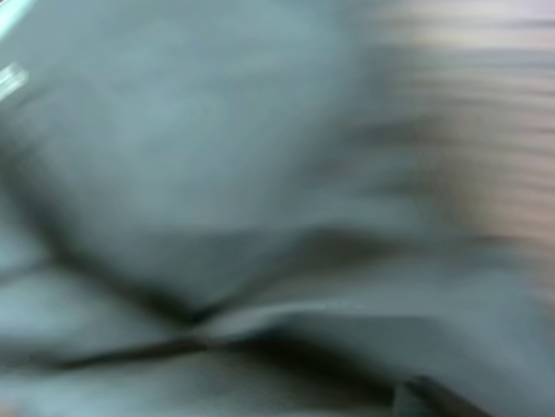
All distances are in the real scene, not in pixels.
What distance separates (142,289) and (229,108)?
124 millimetres

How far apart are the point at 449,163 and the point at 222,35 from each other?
5.17 inches

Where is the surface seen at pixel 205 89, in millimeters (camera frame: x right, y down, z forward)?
(-40, -65, 300)

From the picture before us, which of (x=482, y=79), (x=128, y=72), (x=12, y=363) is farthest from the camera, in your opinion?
(x=12, y=363)

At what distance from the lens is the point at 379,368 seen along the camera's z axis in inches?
12.47

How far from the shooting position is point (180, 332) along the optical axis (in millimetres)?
326

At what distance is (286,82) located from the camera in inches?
11.42

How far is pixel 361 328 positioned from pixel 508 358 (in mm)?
72

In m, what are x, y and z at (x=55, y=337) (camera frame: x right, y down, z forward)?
(-0.137, 0.080, 0.326)

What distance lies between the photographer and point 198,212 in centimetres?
31.8

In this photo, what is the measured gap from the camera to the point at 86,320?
327 mm

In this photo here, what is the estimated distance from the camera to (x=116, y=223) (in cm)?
33.1

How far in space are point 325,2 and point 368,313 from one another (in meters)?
0.16

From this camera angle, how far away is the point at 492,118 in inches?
10.84

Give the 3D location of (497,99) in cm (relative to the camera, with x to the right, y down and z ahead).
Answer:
(9.9, -5.0, 27.3)

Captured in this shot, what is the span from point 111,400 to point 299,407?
11.5cm

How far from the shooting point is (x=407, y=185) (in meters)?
0.29

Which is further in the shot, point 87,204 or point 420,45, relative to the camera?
point 87,204

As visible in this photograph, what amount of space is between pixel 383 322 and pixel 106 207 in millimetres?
173

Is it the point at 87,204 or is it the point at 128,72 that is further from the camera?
the point at 87,204

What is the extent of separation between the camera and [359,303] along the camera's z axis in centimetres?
31.0

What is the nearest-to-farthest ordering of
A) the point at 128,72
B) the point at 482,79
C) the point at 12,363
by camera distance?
the point at 482,79 < the point at 128,72 < the point at 12,363
